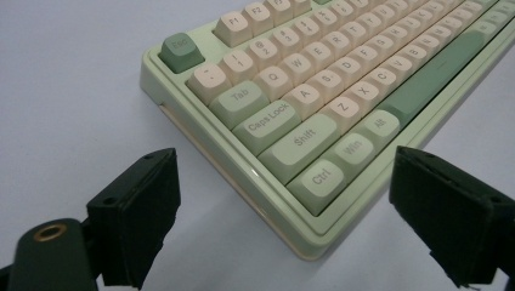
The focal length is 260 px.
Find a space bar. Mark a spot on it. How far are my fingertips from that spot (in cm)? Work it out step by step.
Where the fingertips would meet: at (280, 163), depth ≈ 11.4 cm
Space bar: at (412, 96), depth ≈ 14.7 cm
Forward = object depth − fingertip depth = 14.7 − 11.4 = 3.3 cm
Right of the fingertips ≈ 7.7 cm
Down from the fingertips ≈ -3.5 cm
Distance = √(forward² + right² + down²) = √(3.3² + 7.7² + (-3.5)²) = 9.1 cm
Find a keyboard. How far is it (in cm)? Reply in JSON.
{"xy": [306, 84], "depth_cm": 14.3}
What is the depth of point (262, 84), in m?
0.141
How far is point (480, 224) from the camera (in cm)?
6.1
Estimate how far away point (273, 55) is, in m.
0.151
